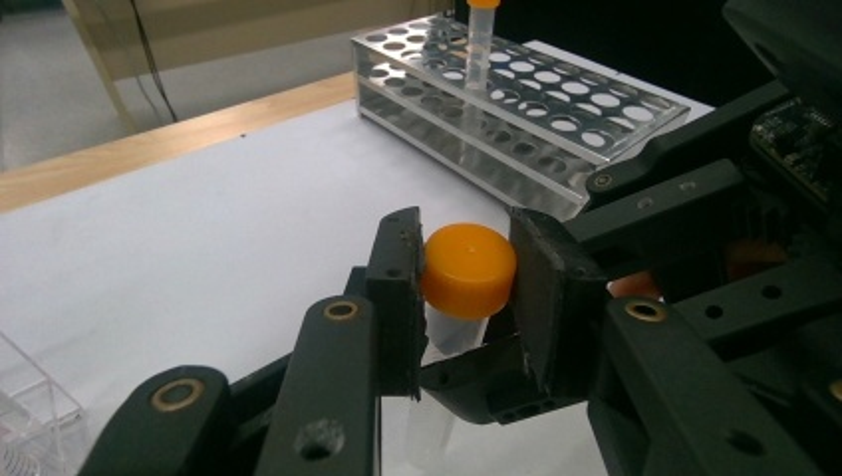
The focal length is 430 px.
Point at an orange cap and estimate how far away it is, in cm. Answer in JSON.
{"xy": [469, 266], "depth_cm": 9.5}
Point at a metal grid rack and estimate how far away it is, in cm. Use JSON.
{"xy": [559, 119], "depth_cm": 26.3}
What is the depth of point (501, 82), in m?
0.299
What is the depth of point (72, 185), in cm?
36.0
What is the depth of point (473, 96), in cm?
28.6
